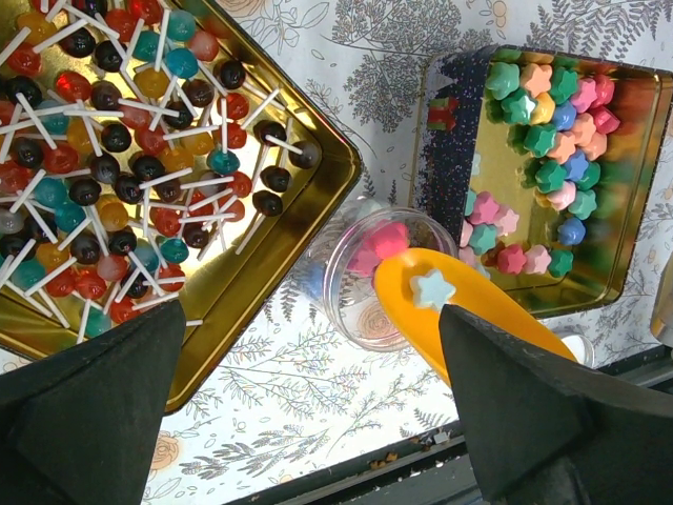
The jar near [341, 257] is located 11.7cm from the end effector's fingertips.
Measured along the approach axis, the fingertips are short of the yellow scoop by 5.5cm.
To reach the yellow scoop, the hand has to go right.
